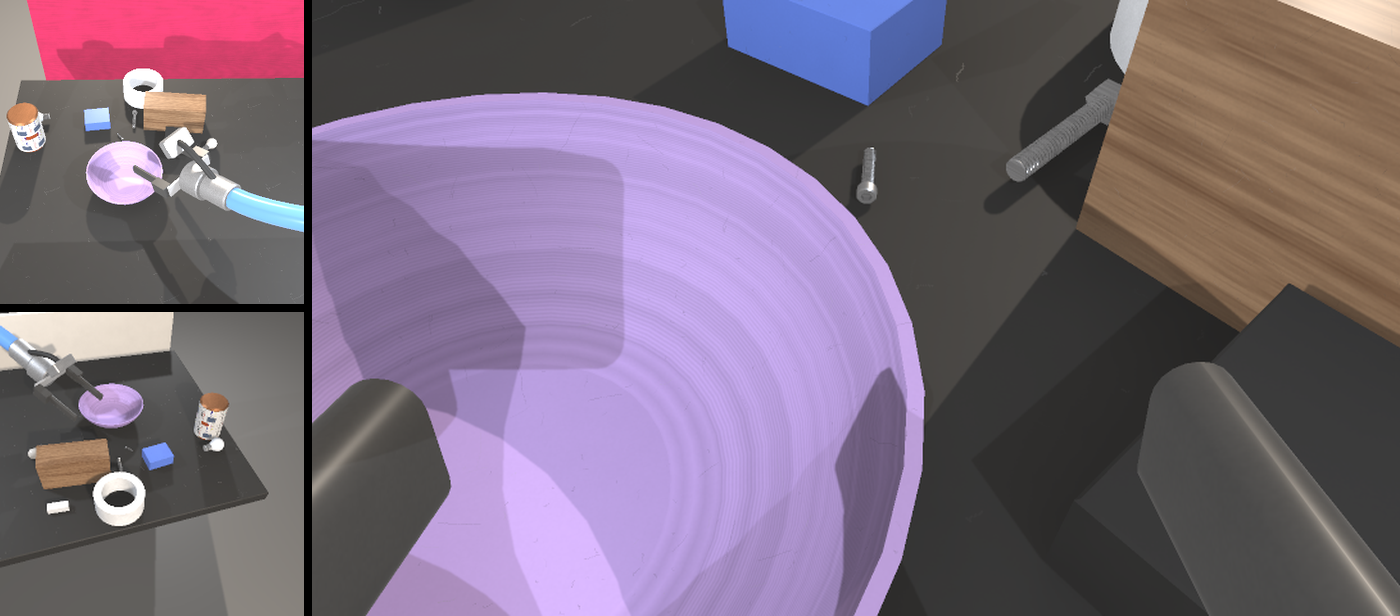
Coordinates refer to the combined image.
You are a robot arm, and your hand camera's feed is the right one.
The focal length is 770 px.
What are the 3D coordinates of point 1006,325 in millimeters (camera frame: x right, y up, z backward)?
(40, -5, -207)

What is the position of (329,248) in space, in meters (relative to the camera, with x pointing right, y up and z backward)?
(-0.126, 0.014, -0.185)

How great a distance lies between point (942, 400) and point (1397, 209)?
0.347 ft

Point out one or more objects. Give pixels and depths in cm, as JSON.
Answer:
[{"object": "box", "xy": [1312, 410], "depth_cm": 15.6}, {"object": "block", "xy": [839, 38], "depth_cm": 26.0}, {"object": "bowl", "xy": [619, 359], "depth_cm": 19.1}, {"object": "bolt", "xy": [867, 179], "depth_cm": 23.8}]

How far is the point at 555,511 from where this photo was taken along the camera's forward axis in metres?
0.17

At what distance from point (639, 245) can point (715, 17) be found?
150mm

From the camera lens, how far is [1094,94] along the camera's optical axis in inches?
10.38

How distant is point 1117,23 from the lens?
29.4cm

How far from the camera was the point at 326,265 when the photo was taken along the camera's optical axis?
18.4 centimetres

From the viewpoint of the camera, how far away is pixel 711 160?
0.19 metres

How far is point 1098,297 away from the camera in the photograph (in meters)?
0.21

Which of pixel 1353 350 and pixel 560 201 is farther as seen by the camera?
pixel 560 201

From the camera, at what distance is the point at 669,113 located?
187mm

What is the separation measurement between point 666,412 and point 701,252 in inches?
1.57

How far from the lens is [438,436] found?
6.96 inches

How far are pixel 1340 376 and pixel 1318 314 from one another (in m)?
0.02

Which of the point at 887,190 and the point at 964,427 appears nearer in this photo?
the point at 964,427

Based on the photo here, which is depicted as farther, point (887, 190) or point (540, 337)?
point (887, 190)
